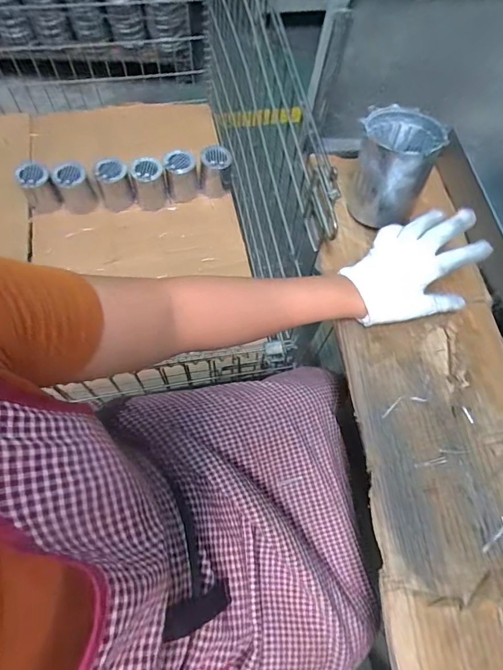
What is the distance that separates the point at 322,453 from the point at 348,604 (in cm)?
19.8

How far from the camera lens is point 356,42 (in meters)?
0.501

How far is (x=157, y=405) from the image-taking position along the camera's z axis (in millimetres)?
556

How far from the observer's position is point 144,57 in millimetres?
1581

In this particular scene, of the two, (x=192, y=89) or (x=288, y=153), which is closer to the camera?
(x=288, y=153)

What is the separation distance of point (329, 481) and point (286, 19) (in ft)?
6.208

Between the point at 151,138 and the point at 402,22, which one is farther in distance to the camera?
the point at 151,138

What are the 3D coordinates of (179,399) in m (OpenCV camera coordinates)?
(-0.100, 0.090, 0.576)

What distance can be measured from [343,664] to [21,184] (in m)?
1.180

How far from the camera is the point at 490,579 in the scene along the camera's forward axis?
39.7cm

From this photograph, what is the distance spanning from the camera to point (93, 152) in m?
1.317

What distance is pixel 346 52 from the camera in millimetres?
511

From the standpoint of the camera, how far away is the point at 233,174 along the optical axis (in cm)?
119.5

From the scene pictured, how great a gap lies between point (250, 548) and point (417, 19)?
66.1cm

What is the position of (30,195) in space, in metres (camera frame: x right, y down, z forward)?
(-0.602, -0.381, 1.133)

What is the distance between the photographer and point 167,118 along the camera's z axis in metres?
1.285

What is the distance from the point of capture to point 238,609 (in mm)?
466

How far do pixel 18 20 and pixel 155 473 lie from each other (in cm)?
182.8

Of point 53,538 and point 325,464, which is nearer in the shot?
point 53,538

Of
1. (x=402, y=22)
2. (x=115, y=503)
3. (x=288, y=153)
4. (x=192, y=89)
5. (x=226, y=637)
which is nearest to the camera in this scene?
(x=115, y=503)

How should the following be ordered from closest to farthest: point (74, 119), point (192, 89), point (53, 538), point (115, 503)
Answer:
point (53, 538) → point (115, 503) → point (74, 119) → point (192, 89)

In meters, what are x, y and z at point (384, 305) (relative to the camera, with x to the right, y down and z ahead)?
(0.153, -0.034, 0.476)

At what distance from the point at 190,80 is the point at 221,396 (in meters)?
1.325
